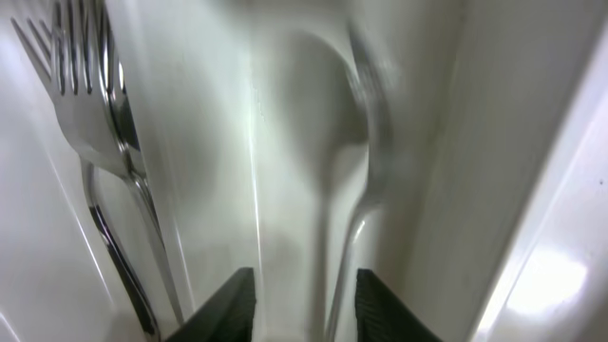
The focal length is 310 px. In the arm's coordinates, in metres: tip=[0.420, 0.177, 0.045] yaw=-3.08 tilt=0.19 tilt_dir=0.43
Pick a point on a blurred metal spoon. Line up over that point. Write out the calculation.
Blurred metal spoon: pixel (380, 162)
Where the gripper would land: (321, 192)
Error right in the image ≈ 0.024 m
Error up in the image ≈ 0.018 m
Image right, in the arm's axes = (cos(yaw), sin(yaw)) = (cos(-3.08), sin(-3.08)) = (-0.998, -0.062)
Image up, in the arm's axes = (-sin(yaw), cos(yaw)) = (0.062, -0.998)
Move = error right × image right + error up × image up = 0.024 × (-0.998, -0.062) + 0.018 × (0.062, -0.998) = (-0.023, -0.019) m
New position = tip + move = (0.420, 0.177) + (-0.023, -0.019) = (0.397, 0.158) m
Length of the move = √((-0.023)² + (-0.019)²) = 0.030 m
Lined up before moving (within 0.02 m)? 0.030 ≥ 0.02, so no
